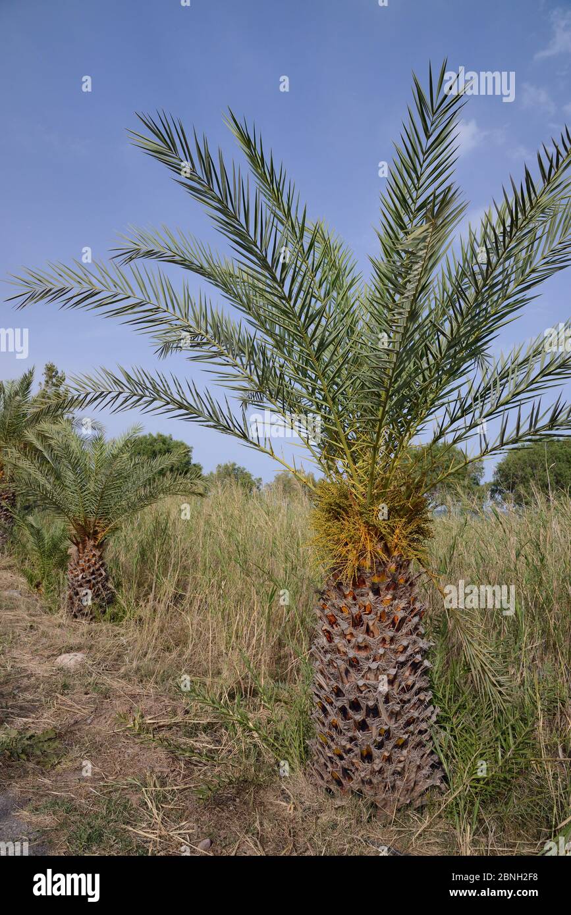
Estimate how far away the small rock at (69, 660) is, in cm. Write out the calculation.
Edges: (55, 660), (83, 661)
Real span ≈ 25.3 cm
Apparent span = √((83 − 55)² + (661 − 660)²) = 28 px
Focal length ≈ 520 px
Distance from the camera = focal length × real span / apparent span = 520 × 25.3 / 28 = 469.9 cm
